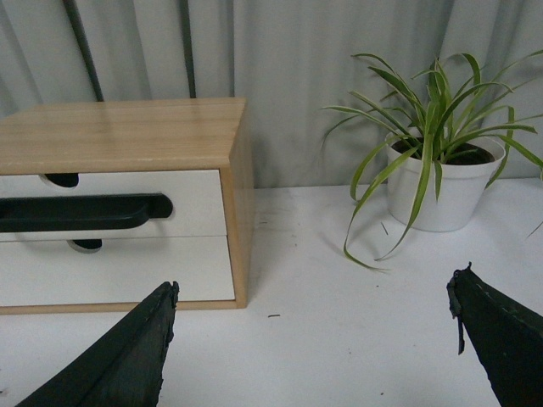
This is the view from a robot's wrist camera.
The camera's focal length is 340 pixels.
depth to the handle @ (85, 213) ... 327 mm.
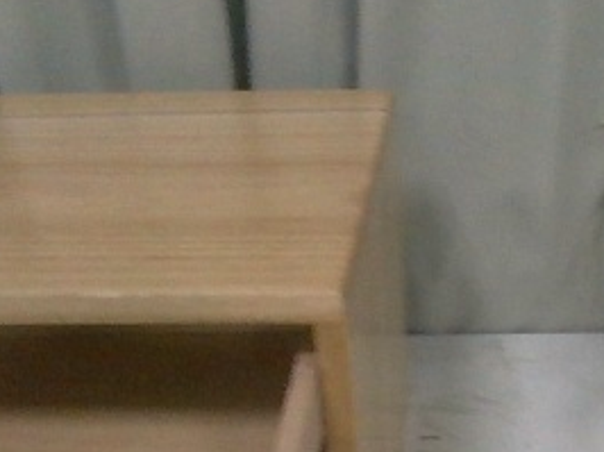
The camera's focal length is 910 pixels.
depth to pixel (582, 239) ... 633 mm.
